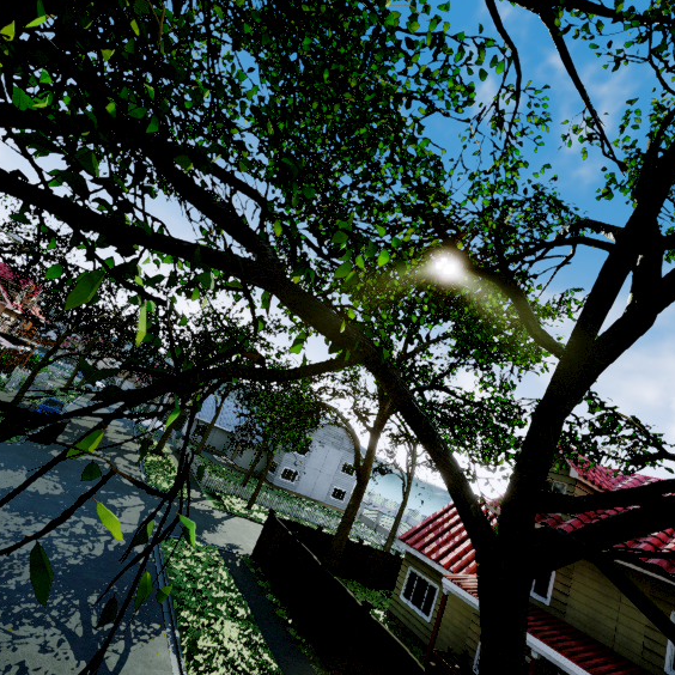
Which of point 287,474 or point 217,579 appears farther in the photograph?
point 287,474

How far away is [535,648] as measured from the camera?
403 inches

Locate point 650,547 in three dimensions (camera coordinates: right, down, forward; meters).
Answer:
(8.92, 5.97, 10.80)

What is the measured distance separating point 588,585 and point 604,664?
2237 mm

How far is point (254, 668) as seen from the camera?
10.4 meters

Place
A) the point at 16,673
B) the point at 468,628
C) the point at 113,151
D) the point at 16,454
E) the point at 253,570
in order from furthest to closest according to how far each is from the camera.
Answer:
the point at 16,454, the point at 253,570, the point at 468,628, the point at 16,673, the point at 113,151

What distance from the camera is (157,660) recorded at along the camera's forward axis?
9.45 metres

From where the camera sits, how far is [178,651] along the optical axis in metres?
10.00

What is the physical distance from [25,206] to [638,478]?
770 inches

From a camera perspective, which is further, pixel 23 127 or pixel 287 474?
pixel 287 474

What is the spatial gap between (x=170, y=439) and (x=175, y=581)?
118ft

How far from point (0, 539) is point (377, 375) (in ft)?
45.9

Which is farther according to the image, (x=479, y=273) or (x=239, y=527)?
(x=239, y=527)

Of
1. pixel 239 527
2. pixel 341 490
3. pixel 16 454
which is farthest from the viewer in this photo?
pixel 341 490

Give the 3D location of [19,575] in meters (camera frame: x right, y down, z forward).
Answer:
(-8.32, 6.23, 10.38)

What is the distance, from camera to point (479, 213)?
734cm

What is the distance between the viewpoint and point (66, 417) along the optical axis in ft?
4.42

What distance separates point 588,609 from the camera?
11.3 metres

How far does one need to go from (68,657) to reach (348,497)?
4036 centimetres

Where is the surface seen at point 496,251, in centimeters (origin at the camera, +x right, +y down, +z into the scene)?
(307, -166, 728)

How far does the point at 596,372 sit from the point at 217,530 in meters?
20.7

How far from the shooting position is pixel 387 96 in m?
5.69

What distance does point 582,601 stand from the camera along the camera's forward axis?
11491 mm
